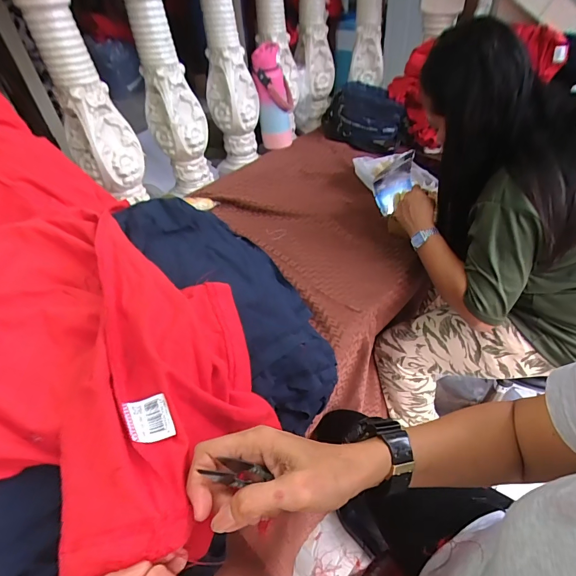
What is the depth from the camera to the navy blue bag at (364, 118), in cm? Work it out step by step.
Opposite edges: (325, 118), (405, 118)
Real size across the line of sight ≈ 26.8 cm
Size in pixels = 405 - 325 = 80 px
Focal length ≈ 360 px
Depth = focal length · real size / size in pixels = 360 · 26.8 / 80 = 120.6 cm
